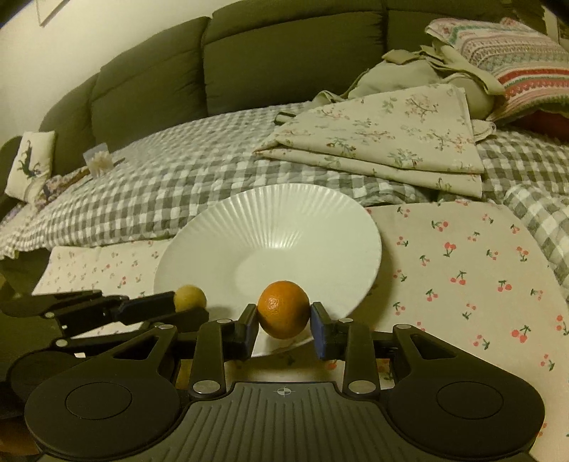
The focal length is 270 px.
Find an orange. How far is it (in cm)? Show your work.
Location: (283, 307)
Edge pixels: (279, 281), (288, 338)
Span in the image = sqrt((288 - 279)**2 + (338 - 281)**2) = 58 px
Actual span ~ 3.0 cm
Distance from the camera = focal length * actual span / span in the image = 270 * 3.0 / 58 = 14.0 cm
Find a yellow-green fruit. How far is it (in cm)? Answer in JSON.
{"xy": [188, 297], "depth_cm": 18.6}
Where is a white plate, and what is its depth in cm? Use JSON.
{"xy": [311, 236], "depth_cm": 26.9}
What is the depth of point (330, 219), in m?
0.263
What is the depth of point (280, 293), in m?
0.135
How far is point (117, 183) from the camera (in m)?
0.407
